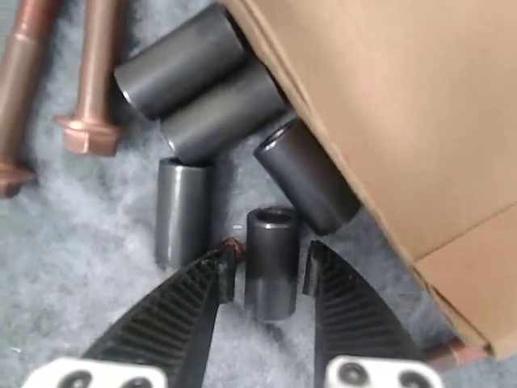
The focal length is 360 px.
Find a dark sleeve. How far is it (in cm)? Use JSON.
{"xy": [272, 262], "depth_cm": 11.4}
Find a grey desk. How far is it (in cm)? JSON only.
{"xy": [48, 267], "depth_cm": 12.8}
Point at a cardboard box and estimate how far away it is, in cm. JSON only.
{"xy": [388, 121], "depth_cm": 12.2}
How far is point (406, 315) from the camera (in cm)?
14.3
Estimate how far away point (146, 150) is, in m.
0.12
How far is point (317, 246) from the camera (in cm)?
12.0
